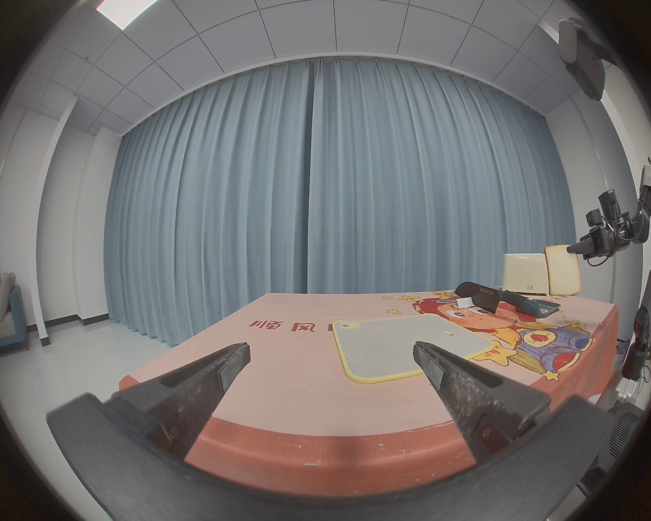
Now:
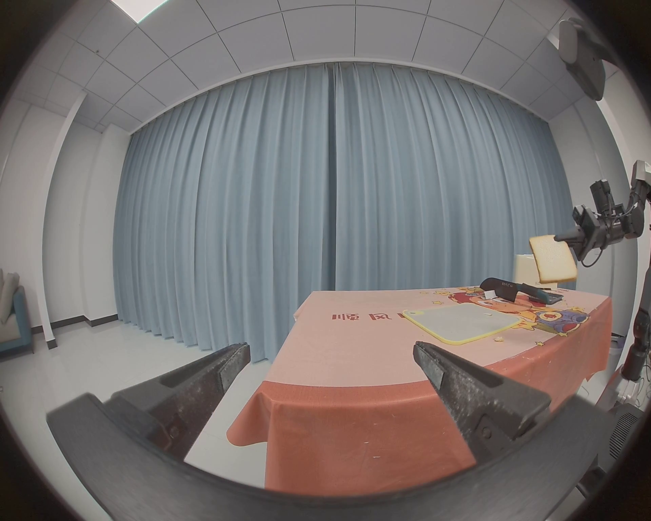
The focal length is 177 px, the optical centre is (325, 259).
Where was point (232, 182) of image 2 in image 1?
[209, 182]
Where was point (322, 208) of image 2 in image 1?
[295, 206]
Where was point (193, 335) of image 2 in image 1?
[174, 335]
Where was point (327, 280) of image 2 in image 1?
[300, 280]
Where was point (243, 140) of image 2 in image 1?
[222, 140]
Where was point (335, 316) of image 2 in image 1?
[254, 324]
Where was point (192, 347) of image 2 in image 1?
[174, 346]
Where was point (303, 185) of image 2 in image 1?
[276, 183]
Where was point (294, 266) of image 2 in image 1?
[266, 267]
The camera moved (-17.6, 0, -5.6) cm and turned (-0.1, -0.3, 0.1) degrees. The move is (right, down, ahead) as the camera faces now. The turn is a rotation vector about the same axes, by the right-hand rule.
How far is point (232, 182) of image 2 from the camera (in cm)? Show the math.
Same point in image 1: (209, 182)
Lens distortion: too large to triangulate
Estimated depth ≈ 128.3 cm
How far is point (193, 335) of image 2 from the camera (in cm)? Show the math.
Same point in image 1: (174, 335)
Lens distortion: too large to triangulate
Estimated depth ≈ 136.8 cm
